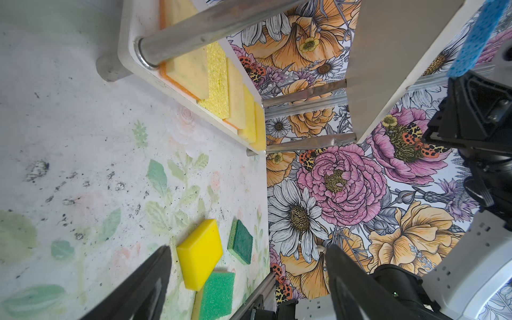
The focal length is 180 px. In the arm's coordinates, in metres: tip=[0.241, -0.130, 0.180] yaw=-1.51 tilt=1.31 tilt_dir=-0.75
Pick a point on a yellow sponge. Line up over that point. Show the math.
Yellow sponge: pixel (200, 251)
Spot straight below the gripper: (58, 237)
Gap right in the picture ≈ 0.174 m
Gap up in the picture ≈ -0.043 m
Picture right, in the arm's axes = (cos(yaw), sin(yaw)) = (cos(-1.51), sin(-1.51)) = (0.061, -0.998)
Picture up, in the arm's axes = (-sin(yaw), cos(yaw)) = (0.998, 0.061)
Move = gap right × picture right + gap up × picture up = 0.174 × (0.061, -0.998) + (-0.043) × (0.998, 0.061) = (-0.032, -0.176) m
Target = tip + move = (0.241, -0.130) + (-0.032, -0.176) = (0.209, -0.306) m
Distance to move = √((-0.032)² + (-0.176)²) = 0.179 m
Already lined up (within 0.02 m)? 0.179 ≥ 0.02, so no
